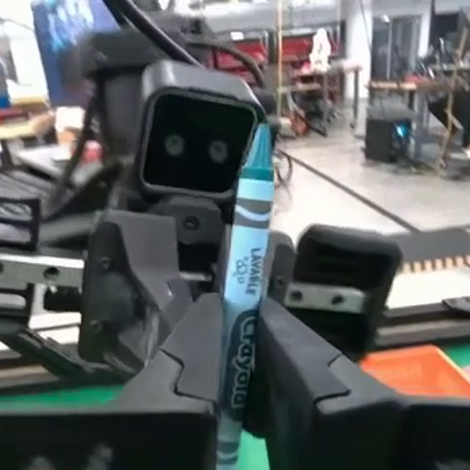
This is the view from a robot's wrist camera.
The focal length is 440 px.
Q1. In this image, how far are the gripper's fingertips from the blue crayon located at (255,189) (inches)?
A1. 1.3 in

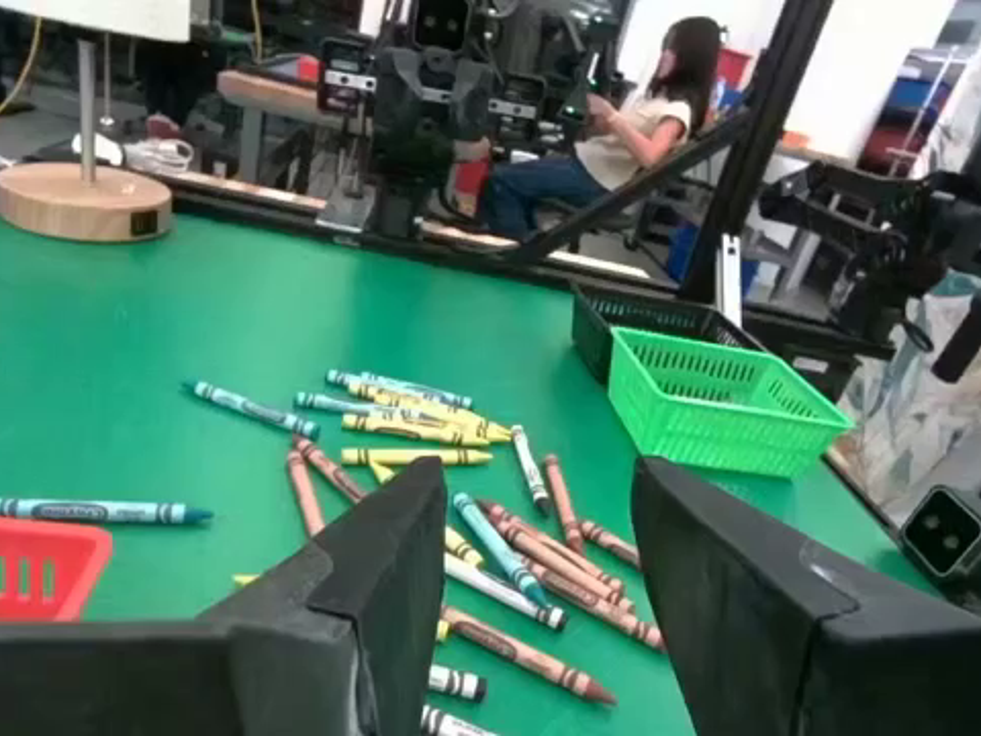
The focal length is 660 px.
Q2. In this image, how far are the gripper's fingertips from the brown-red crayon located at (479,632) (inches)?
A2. 8.6 in

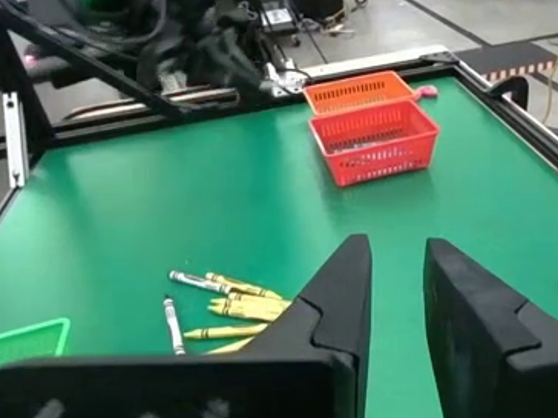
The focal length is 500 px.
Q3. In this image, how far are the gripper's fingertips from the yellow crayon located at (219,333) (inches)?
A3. 15.3 in

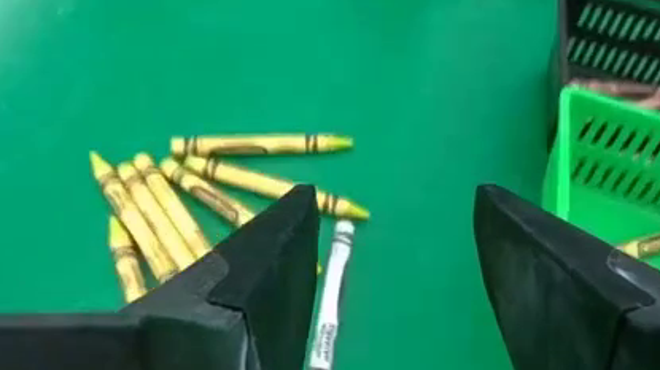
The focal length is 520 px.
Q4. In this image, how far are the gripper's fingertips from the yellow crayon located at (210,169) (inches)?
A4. 6.5 in

